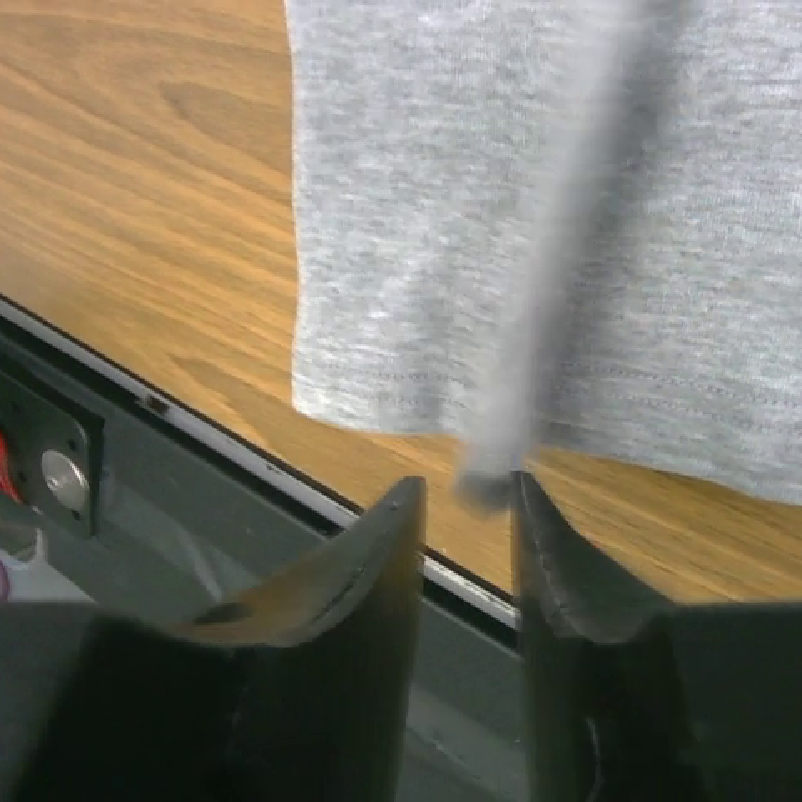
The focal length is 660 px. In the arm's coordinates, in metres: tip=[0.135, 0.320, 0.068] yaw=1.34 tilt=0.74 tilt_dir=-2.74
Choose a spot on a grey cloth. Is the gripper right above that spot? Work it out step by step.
Grey cloth: at (704, 238)
Going straight down, the gripper lands at: (542, 434)
Error right in the image ≈ 0.040 m
Error up in the image ≈ 0.054 m
Image right, in the arm's axes = (cos(yaw), sin(yaw)) = (cos(1.34), sin(1.34)) = (0.229, 0.973)
Image up, in the arm's axes = (-sin(yaw), cos(yaw)) = (-0.973, 0.229)
Move = error right * image right + error up * image up = 0.040 * (0.229, 0.973) + 0.054 * (-0.973, 0.229) = (-0.043, 0.051) m
Target = tip + move = (0.135, 0.320) + (-0.043, 0.051) = (0.092, 0.371) m
Length of the move = sqrt((-0.043)^2 + 0.051^2) = 0.067 m
Lined up (within 0.02 m)? 0.067 >= 0.02, so no
